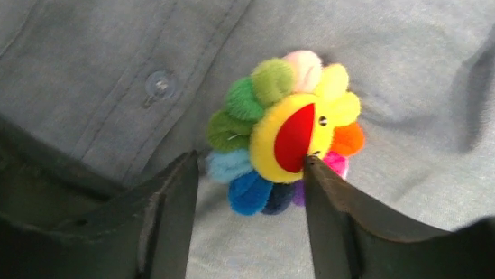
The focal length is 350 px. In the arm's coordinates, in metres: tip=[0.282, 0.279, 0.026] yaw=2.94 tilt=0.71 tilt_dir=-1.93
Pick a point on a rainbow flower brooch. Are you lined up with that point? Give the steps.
Rainbow flower brooch: pixel (284, 135)
Going straight down, the gripper lands at: (249, 164)
Error right in the image: about 0.011 m
Error up in the image: about 0.016 m
Image right, in the arm's axes = (cos(yaw), sin(yaw)) = (cos(2.94), sin(2.94)) = (-0.980, 0.200)
Image up, in the arm's axes = (-sin(yaw), cos(yaw)) = (-0.200, -0.980)
Move = error right * image right + error up * image up = 0.011 * (-0.980, 0.200) + 0.016 * (-0.200, -0.980) = (-0.014, -0.013) m
Goal = tip + move = (0.282, 0.279) + (-0.014, -0.013) = (0.268, 0.266) m
Distance to move = sqrt((-0.014)^2 + (-0.013)^2) = 0.019 m
Lined up (within 0.02 m)? 0.019 < 0.02, so yes
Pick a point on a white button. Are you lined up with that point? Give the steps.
White button: pixel (160, 85)
Going straight down, the gripper lands at: (249, 164)
Error right in the image: about -0.036 m
Error up in the image: about 0.033 m
Image right, in the arm's axes = (cos(yaw), sin(yaw)) = (cos(2.94), sin(2.94)) = (-0.980, 0.200)
Image up, in the arm's axes = (-sin(yaw), cos(yaw)) = (-0.200, -0.980)
Move = error right * image right + error up * image up = -0.036 * (-0.980, 0.200) + 0.033 * (-0.200, -0.980) = (0.029, -0.040) m
Goal = tip + move = (0.282, 0.279) + (0.029, -0.040) = (0.311, 0.239) m
Distance to move = sqrt(0.029^2 + (-0.040)^2) = 0.049 m
Lined up (within 0.02 m)? 0.049 >= 0.02, so no
